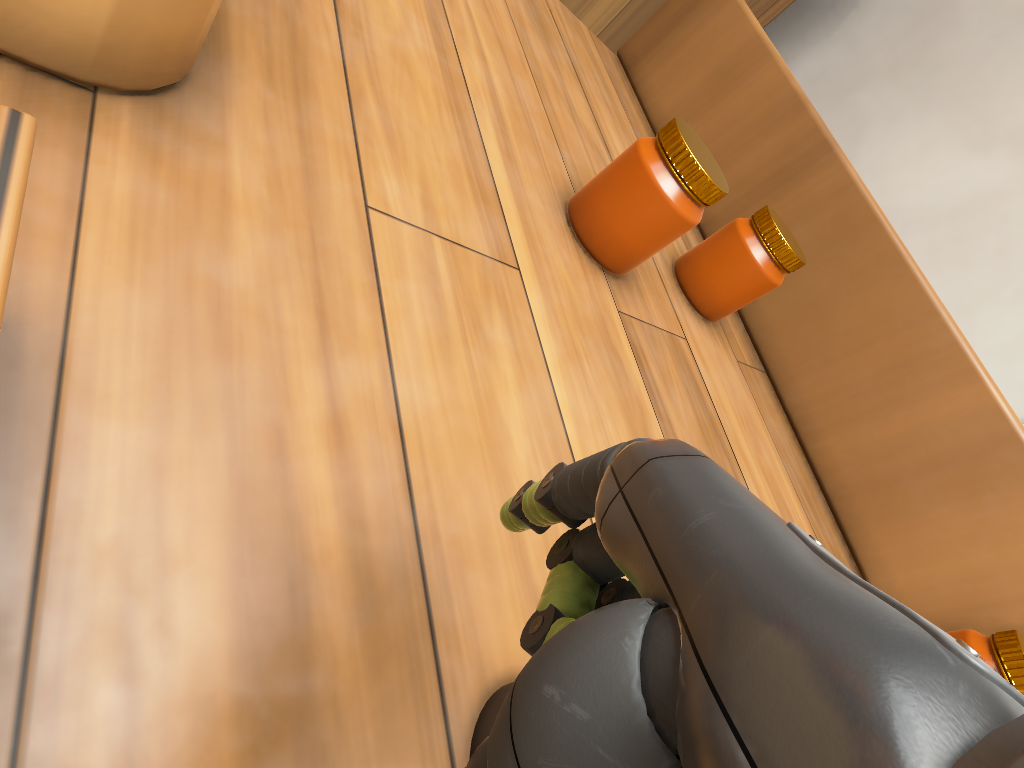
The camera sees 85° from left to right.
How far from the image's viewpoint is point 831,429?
732mm

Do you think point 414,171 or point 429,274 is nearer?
point 429,274

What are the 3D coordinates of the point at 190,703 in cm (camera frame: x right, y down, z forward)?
(-10.3, 10.2, 17.7)

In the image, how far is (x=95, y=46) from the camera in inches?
9.26

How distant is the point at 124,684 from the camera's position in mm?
169

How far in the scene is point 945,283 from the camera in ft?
4.942

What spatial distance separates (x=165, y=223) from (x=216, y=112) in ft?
0.297

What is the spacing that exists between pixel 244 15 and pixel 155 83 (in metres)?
0.123

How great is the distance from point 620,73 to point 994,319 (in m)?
1.172

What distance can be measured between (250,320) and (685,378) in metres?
0.451

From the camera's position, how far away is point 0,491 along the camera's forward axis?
0.554ft

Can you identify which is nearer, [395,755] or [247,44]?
[395,755]

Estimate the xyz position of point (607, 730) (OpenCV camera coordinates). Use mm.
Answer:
(15, 54, 86)

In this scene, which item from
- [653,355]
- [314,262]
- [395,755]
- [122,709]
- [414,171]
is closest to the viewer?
[122,709]

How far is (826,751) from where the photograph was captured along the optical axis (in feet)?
0.203

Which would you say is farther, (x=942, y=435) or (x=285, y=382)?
(x=942, y=435)

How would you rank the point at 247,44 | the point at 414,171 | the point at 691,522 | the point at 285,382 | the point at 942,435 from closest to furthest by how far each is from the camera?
the point at 691,522, the point at 285,382, the point at 247,44, the point at 414,171, the point at 942,435

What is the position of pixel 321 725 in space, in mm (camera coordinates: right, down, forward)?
(-69, 123, 201)

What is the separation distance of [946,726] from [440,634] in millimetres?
219

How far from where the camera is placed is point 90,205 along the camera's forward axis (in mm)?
228

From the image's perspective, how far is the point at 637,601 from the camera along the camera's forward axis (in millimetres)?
98

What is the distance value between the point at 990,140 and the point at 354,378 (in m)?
1.922

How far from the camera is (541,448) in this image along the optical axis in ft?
1.191
